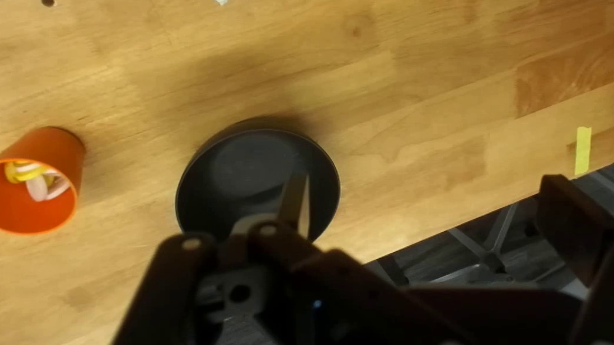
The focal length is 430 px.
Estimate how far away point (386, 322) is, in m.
0.076
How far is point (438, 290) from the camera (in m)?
0.097
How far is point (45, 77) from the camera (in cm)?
40.1
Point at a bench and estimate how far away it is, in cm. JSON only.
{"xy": [410, 123], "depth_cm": 53.4}
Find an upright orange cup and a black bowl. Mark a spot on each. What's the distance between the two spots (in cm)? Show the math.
Upright orange cup: at (61, 150), depth ≈ 38.9 cm
Black bowl: at (241, 173), depth ≈ 49.8 cm
Difference across the image ≈ 14.0 cm
Depth difference = 49.8 - 38.9 = 10.9 cm
Straight-line distance = √(difference across the image² + depth difference²) = √(14.0² + 10.9²) = 17.7 cm
